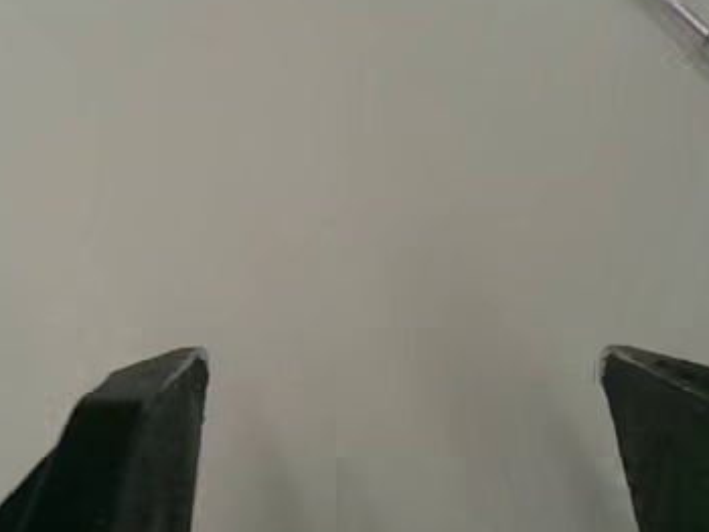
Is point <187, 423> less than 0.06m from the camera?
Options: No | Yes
No
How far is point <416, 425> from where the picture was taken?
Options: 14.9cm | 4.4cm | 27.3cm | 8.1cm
14.9cm
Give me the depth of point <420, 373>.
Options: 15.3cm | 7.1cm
15.3cm
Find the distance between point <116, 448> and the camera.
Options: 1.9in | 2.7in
2.7in
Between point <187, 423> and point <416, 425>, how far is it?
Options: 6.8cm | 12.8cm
6.8cm
